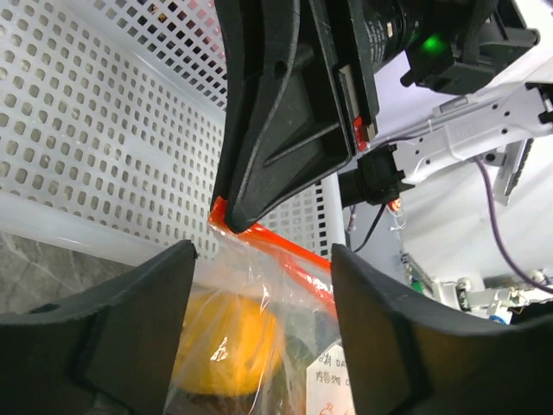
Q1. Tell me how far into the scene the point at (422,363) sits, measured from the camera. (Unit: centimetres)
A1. around 5.7 cm

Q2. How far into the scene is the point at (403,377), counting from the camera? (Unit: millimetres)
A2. around 65 mm

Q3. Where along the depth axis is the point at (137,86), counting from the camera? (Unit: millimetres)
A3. around 309 mm

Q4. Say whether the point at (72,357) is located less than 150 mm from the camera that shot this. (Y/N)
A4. Y

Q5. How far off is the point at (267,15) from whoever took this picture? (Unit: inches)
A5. around 6.1 in

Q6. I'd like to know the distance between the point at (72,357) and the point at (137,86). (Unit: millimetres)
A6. around 298 mm

